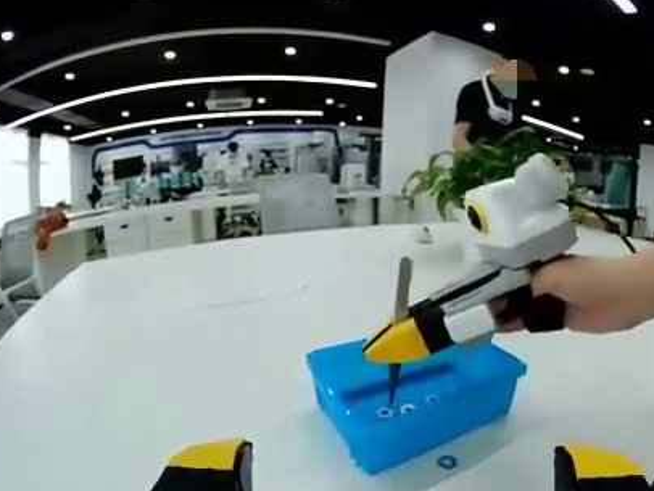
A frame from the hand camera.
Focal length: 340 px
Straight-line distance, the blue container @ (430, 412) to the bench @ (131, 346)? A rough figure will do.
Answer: about 42 centimeters
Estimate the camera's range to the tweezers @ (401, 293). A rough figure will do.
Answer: about 25 centimeters
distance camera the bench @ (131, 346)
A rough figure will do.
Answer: about 42 centimeters
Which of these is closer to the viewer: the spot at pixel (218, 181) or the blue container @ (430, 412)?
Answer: the blue container @ (430, 412)
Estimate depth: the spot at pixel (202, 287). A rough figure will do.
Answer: about 66 centimeters
